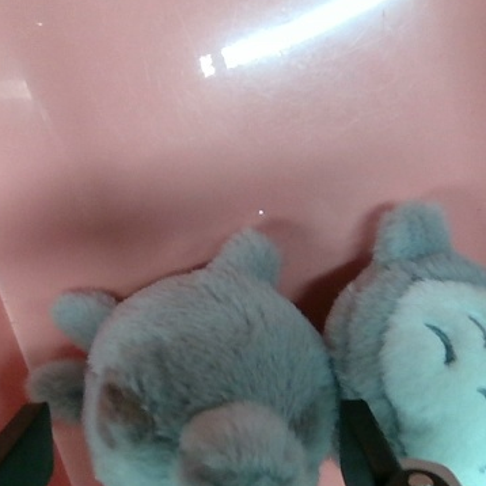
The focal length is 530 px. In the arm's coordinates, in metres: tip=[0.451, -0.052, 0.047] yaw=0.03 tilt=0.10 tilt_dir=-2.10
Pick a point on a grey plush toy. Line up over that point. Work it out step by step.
Grey plush toy: pixel (454, 353)
Spot straight below the gripper: (195, 414)
Gap right in the image ≈ 0.073 m
Gap up in the image ≈ 0.027 m
Image right, in the arm's axes = (cos(yaw), sin(yaw)) = (cos(0.03), sin(0.03)) = (1.000, 0.030)
Image up, in the arm's axes = (-sin(yaw), cos(yaw)) = (-0.030, 1.000)
Move = gap right * image right + gap up * image up = 0.073 * (1.000, 0.030) + 0.027 * (-0.030, 1.000) = (0.072, 0.029) m
New position = tip + move = (0.451, -0.052) + (0.072, 0.029) = (0.523, -0.023) m
Length of the move = sqrt(0.072^2 + 0.029^2) = 0.078 m
Lined up to begin with (within 0.02 m)? 0.078 >= 0.02, so no
